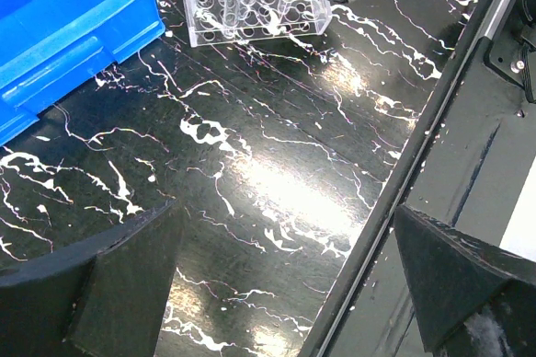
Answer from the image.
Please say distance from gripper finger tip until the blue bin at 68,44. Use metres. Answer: Approximately 0.200 m
